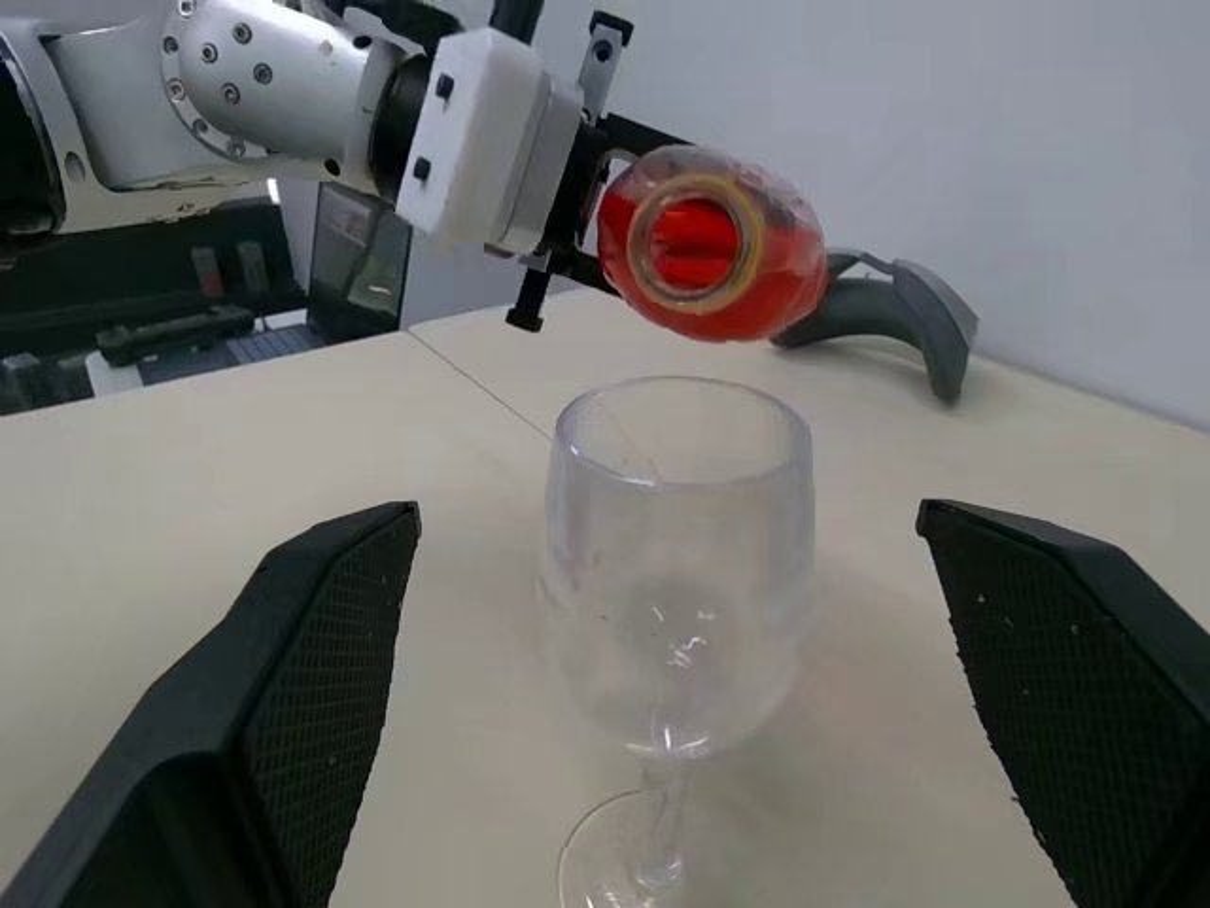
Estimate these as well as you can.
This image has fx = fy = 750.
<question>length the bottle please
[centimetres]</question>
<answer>6.7cm</answer>
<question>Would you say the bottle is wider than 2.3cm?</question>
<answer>Yep</answer>
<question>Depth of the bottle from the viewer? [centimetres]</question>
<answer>19.4cm</answer>
